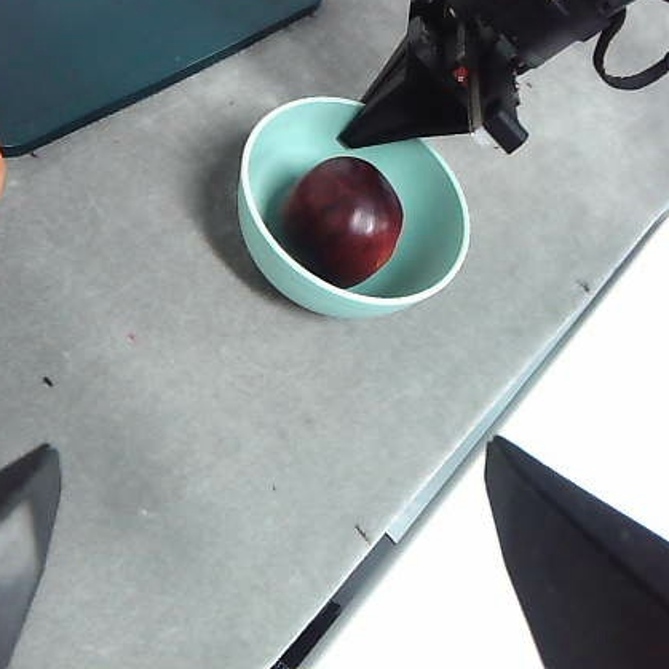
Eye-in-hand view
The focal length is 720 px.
### how much do i slide the jaws over and up or down so they're lined up on the bowl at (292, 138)
Use millimetres.
8 millimeters to the right and 10 millimeters up in the gripper's own frame.

### How far am I from the glossy dark maroon plum, measured at the fingertips, in millimetres?
Close to 234 millimeters.

### I'd like the distance from the camera to the bowl. Use millimetres.
I'd say 390 millimeters.

